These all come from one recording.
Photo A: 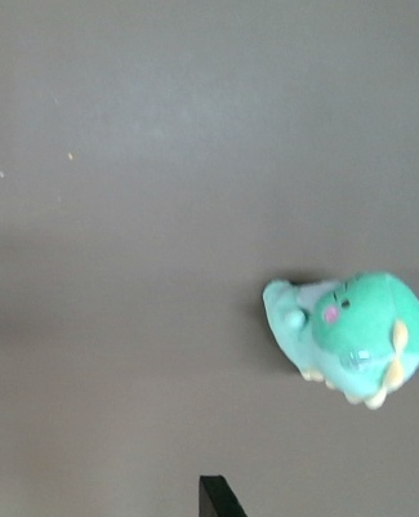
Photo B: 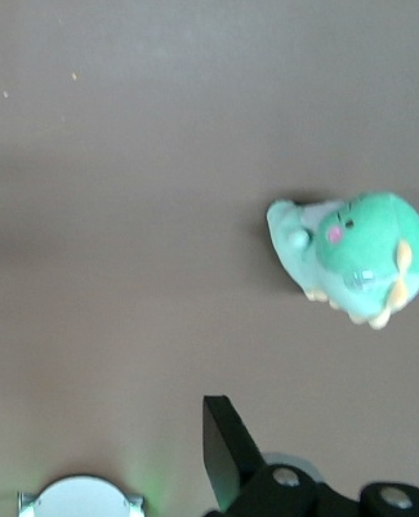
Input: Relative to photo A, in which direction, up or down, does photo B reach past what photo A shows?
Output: down
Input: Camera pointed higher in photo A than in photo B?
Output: yes
